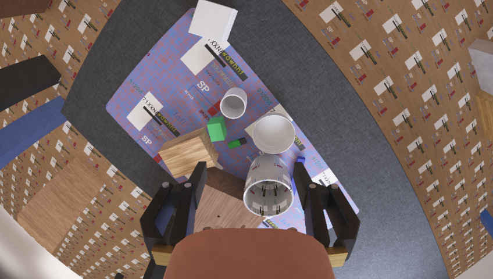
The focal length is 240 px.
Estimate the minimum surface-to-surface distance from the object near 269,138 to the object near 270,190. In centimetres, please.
1.2
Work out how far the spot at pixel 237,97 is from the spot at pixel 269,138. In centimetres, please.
9.9
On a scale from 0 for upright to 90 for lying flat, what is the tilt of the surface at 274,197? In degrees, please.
4
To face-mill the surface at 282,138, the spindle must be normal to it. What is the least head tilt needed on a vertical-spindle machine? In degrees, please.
1
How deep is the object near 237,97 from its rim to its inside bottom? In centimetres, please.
4.2
